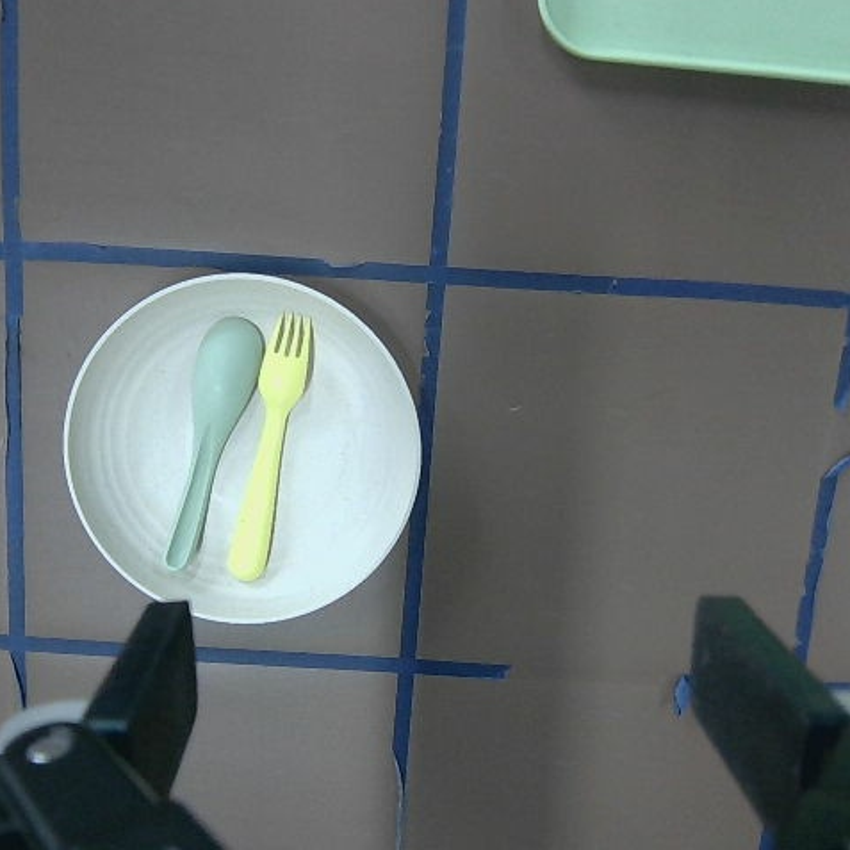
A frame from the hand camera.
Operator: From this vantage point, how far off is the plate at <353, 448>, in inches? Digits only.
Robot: 19.1
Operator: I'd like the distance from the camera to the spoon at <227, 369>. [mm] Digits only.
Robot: 462
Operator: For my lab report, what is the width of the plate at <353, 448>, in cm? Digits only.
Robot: 19.9
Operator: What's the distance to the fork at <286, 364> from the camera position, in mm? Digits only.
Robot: 463
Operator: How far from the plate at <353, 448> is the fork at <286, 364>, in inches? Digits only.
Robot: 2.5
